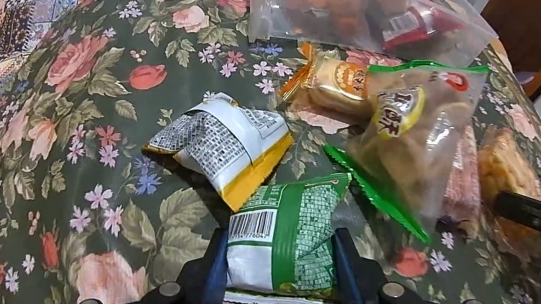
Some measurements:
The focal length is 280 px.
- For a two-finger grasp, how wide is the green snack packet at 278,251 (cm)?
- Roughly 4.2 centimetres.
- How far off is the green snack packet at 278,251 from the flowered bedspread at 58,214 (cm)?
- Roughly 12.2 centimetres.
